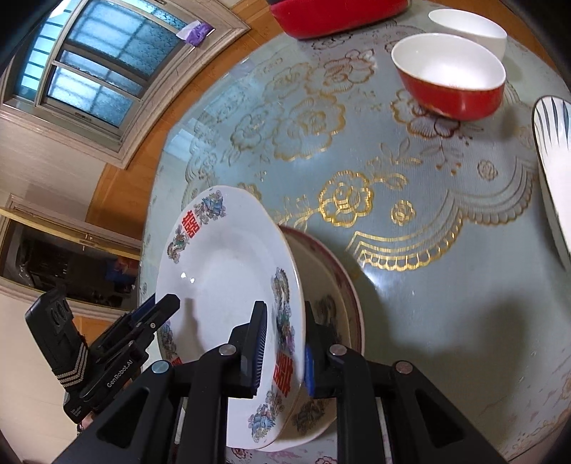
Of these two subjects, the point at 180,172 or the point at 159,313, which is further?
the point at 180,172

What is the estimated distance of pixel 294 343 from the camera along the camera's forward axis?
86 mm

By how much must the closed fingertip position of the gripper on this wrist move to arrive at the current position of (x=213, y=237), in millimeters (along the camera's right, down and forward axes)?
(-55, -46, 41)

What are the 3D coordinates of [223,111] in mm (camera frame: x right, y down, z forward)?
(-126, -304, 404)

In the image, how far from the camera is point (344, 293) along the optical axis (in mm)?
125

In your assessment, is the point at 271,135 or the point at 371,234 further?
the point at 271,135

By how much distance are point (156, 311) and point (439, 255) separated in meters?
0.236

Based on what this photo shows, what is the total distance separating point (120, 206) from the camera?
5.435ft

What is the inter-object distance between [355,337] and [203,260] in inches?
5.43

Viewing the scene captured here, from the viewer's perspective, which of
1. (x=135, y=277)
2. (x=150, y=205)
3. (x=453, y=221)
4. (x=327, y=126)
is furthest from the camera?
(x=135, y=277)

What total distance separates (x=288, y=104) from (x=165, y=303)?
0.305 meters

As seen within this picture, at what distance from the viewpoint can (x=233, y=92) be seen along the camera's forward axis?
0.413 metres

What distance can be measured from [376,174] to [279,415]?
0.189 metres

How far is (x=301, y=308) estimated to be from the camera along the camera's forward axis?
86mm

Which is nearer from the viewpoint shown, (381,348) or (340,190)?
(381,348)

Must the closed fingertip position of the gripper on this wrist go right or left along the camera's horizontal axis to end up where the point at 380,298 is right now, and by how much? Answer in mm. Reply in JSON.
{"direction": "right", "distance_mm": 73}

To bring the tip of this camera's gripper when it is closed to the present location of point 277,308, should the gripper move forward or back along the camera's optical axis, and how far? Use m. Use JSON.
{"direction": "back", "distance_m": 0.022}

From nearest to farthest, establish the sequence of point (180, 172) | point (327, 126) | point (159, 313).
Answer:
point (159, 313), point (327, 126), point (180, 172)

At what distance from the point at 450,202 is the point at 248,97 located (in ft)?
1.301

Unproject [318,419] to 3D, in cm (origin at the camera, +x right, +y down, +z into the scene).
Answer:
(2.3, 10.4, 10.4)

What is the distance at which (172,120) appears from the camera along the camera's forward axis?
1.106 m

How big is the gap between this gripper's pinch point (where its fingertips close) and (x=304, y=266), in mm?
33

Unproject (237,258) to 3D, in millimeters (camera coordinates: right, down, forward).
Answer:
(-31, 6, 158)

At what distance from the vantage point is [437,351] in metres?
0.111

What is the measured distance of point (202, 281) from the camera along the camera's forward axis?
18.9 centimetres

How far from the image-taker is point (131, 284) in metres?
2.639

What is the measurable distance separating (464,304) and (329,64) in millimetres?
362
